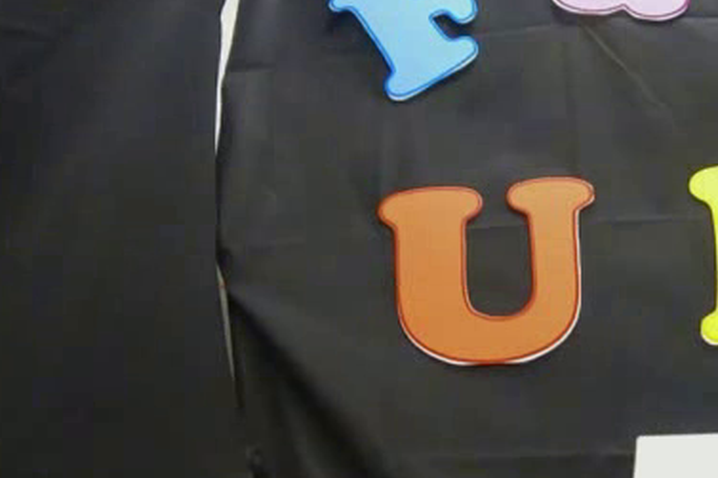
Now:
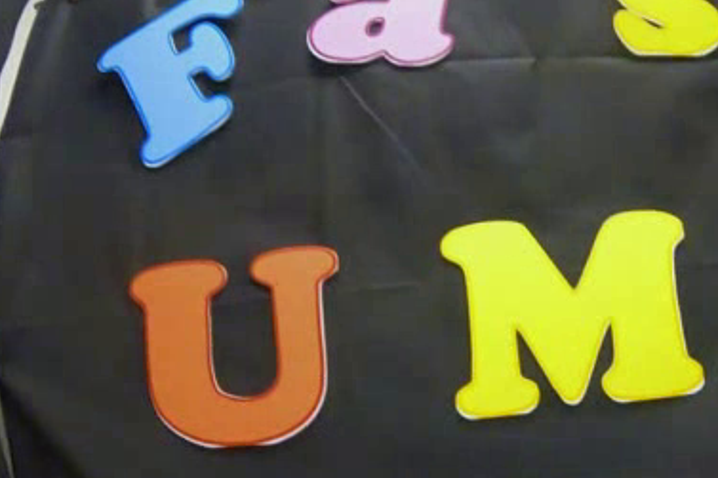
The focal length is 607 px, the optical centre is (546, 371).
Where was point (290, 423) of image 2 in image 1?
[542, 342]
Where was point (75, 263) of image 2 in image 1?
[315, 189]
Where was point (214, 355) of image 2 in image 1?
[468, 275]
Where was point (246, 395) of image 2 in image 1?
[499, 314]
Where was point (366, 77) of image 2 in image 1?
[608, 28]
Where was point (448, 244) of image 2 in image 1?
[696, 184]
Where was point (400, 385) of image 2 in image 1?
[648, 312]
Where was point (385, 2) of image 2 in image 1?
out of view
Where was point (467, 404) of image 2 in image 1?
[712, 331]
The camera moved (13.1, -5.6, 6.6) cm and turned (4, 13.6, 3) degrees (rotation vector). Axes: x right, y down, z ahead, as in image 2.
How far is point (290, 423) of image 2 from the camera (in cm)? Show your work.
Same point in image 1: (542, 342)
Lens distortion: too large to triangulate
Depth ≈ 72.9 cm
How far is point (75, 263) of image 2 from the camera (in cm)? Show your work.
Same point in image 1: (315, 189)
Lens distortion: too large to triangulate
Depth ≈ 65.0 cm
